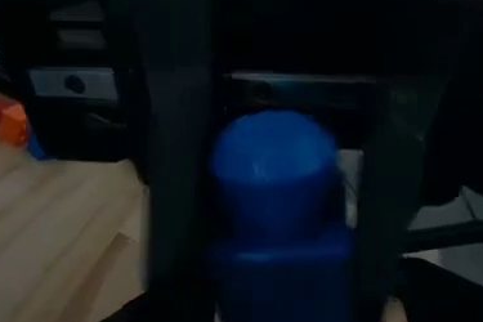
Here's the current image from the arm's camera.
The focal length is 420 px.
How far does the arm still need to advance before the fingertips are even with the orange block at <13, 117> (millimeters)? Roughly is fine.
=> 316 mm
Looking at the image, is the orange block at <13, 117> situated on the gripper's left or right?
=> Left
